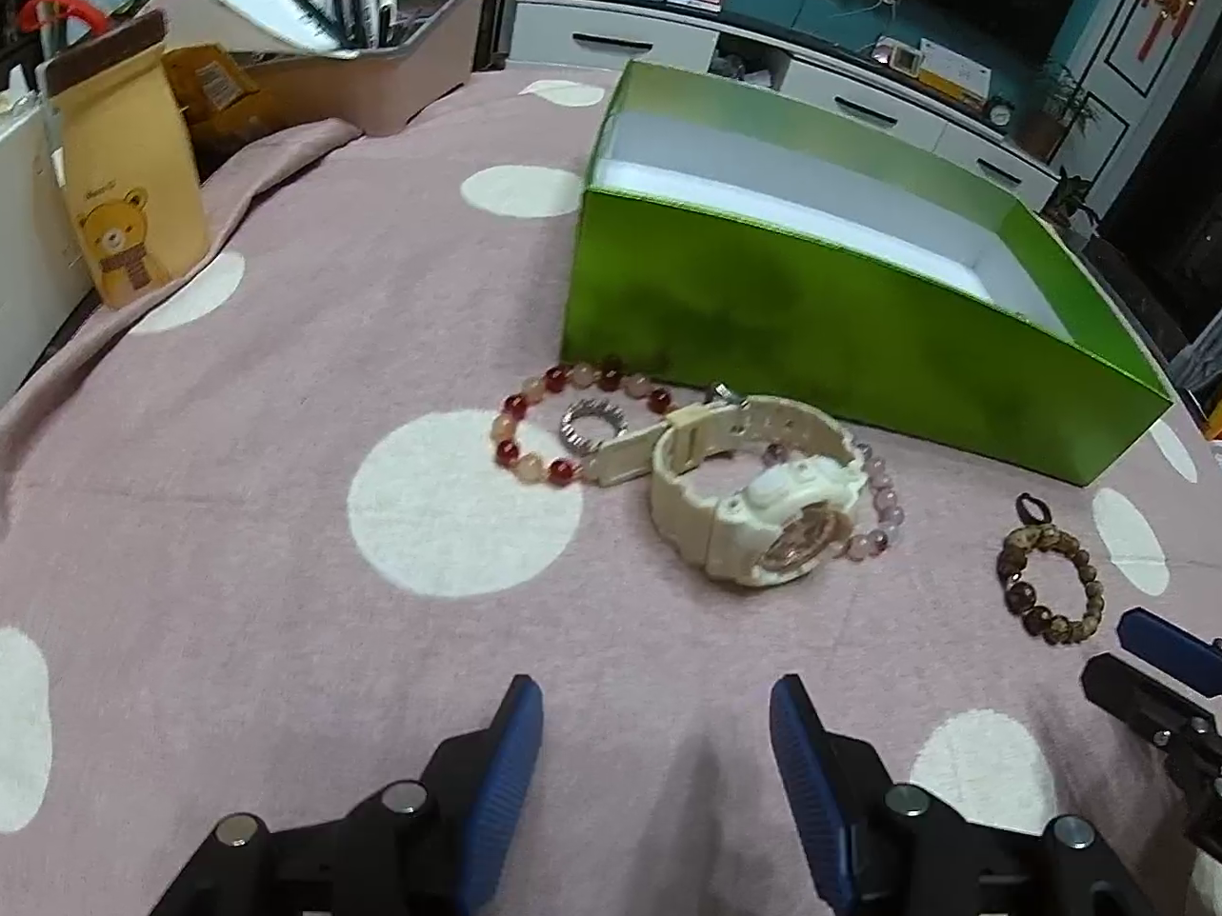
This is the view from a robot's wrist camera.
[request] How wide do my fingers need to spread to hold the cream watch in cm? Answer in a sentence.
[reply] In reality, the cream watch is 6.1 cm wide.
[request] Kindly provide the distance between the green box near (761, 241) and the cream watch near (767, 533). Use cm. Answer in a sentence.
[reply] The segment joining the green box near (761, 241) and the cream watch near (767, 533) has a length of 8.8 cm.
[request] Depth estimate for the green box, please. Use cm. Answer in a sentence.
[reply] The distance between the lens and the green box is 15.7 cm.
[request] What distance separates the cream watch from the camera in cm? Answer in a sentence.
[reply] The range from the camera to the cream watch is 14.7 cm.
